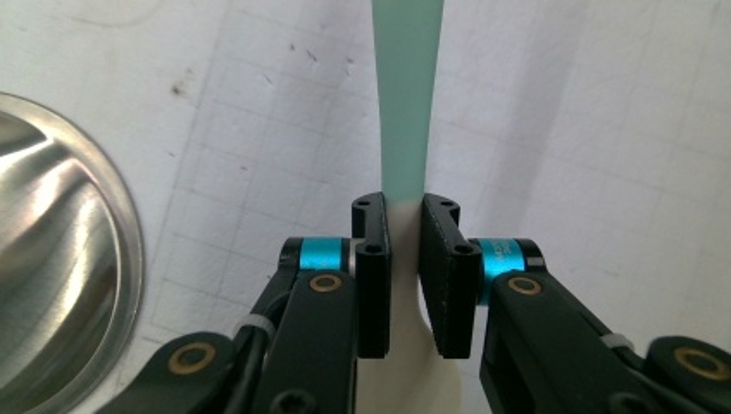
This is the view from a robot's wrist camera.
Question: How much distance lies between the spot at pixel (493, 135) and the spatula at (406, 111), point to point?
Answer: 3 inches

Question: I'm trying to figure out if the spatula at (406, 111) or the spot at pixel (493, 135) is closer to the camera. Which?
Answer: The spatula at (406, 111)

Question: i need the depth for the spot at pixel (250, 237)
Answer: 6 inches

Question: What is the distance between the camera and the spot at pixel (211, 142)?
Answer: 6 inches

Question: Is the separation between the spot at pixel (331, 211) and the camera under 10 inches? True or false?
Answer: True

